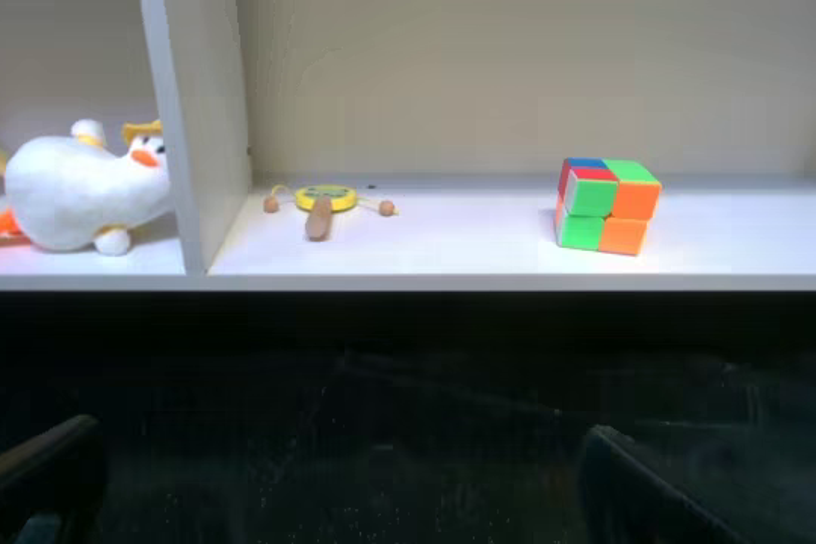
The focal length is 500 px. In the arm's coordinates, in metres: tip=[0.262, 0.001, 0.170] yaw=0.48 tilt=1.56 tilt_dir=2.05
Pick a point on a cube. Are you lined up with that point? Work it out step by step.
Cube: at (605, 204)
Where the gripper would land if lowered vertically: below the image
Error right in the image ≈ 0.165 m
Error up in the image ≈ 0.231 m
Image right, in the arm's axes = (cos(yaw), sin(yaw)) = (cos(0.48), sin(0.48)) = (0.887, 0.462)
Image up, in the arm's axes = (-sin(yaw), cos(yaw)) = (-0.462, 0.887)
Move = error right × image right + error up × image up = 0.165 × (0.887, 0.462) + 0.231 × (-0.462, 0.887) = (0.040, 0.281) m
Target = tip + move = (0.262, 0.001) + (0.040, 0.281) = (0.302, 0.282) m
Distance to move = √(0.040² + 0.281²) = 0.284 m
Lined up (within 0.02 m)? 0.284 ≥ 0.02, so no
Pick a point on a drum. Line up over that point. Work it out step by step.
Drum: at (322, 200)
Where the gripper would land if lowered vertically: below the image
Error right in the image ≈ -0.022 m
Error up in the image ≈ 0.302 m
Image right, in the arm's axes = (cos(yaw), sin(yaw)) = (cos(0.48), sin(0.48)) = (0.887, 0.462)
Image up, in the arm's axes = (-sin(yaw), cos(yaw)) = (-0.462, 0.887)
Move = error right × image right + error up × image up = -0.022 × (0.887, 0.462) + 0.302 × (-0.462, 0.887) = (-0.159, 0.258) m
Target = tip + move = (0.262, 0.001) + (-0.159, 0.258) = (0.103, 0.259) m
Distance to move = √((-0.159)² + 0.258²) = 0.303 m
Lined up before the move (within 0.02 m)? 0.303 ≥ 0.02, so no
